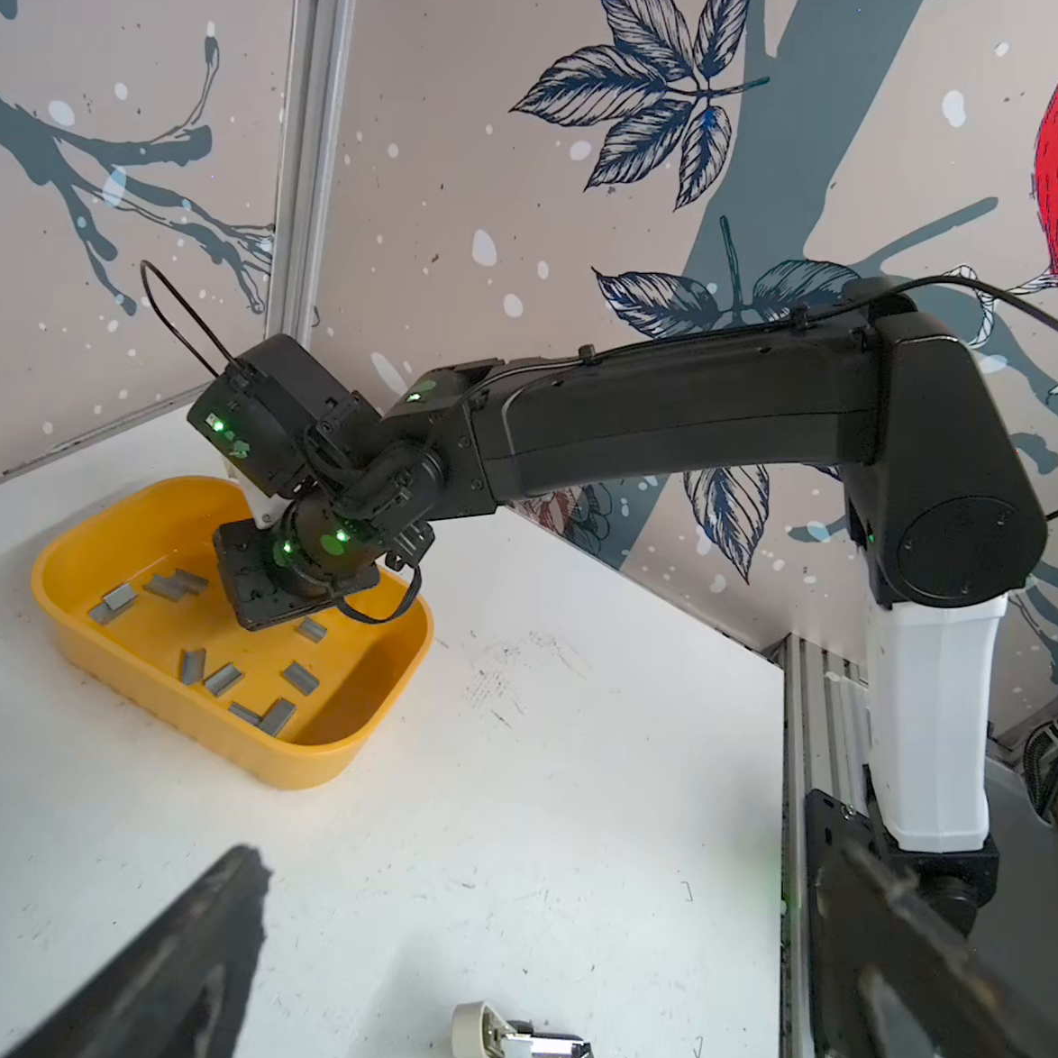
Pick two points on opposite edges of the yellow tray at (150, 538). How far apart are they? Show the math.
Physical size: about 24.6 cm
Edges: (78, 527), (384, 717)
Size in the image = sqrt((384 - 78)^2 + (717 - 527)^2) = 360 px
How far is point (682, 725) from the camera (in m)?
0.578
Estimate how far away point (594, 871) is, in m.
0.443
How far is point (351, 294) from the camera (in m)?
0.736
